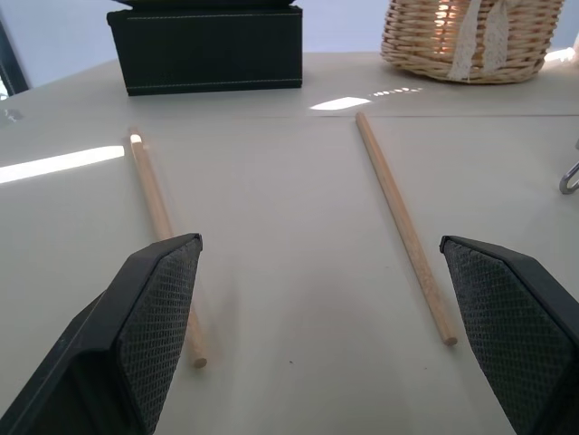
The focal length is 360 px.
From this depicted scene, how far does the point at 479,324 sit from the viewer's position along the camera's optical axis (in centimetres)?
8.3

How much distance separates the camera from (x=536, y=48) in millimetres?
371

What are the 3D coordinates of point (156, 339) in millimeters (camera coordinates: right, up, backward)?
(-26, -23, -70)

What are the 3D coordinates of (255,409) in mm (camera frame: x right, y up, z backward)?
(-9, -54, -100)

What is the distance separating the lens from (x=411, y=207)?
0.604 feet

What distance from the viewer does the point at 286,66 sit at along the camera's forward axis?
0.39m

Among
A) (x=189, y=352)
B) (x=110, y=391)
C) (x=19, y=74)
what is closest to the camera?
(x=110, y=391)

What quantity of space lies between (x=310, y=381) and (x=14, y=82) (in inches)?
42.27

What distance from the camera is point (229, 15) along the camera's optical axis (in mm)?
362

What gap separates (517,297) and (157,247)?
0.08m

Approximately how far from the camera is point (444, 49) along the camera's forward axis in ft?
1.24

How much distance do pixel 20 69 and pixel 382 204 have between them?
3.334ft

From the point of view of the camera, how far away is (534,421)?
0.211 feet

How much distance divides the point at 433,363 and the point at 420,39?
15.56 inches

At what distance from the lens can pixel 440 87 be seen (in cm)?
38.7

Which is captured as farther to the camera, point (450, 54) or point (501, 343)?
point (450, 54)

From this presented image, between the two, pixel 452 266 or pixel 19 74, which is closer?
pixel 452 266

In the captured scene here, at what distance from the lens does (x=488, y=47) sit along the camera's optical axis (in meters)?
0.35

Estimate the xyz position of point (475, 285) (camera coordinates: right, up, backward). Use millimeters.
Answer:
(45, -16, -85)

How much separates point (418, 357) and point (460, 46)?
35.6cm

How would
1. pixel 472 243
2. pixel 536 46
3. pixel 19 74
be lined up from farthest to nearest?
pixel 19 74
pixel 536 46
pixel 472 243

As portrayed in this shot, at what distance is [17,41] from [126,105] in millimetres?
702

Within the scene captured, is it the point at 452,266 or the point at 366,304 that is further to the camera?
the point at 366,304
